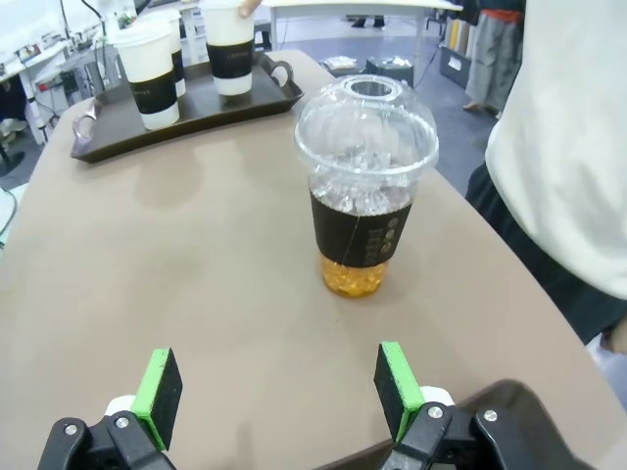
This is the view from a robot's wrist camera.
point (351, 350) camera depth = 271 mm.
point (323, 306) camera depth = 299 mm.
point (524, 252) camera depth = 433 mm.
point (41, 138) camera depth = 2222 mm.
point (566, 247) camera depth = 352 mm.
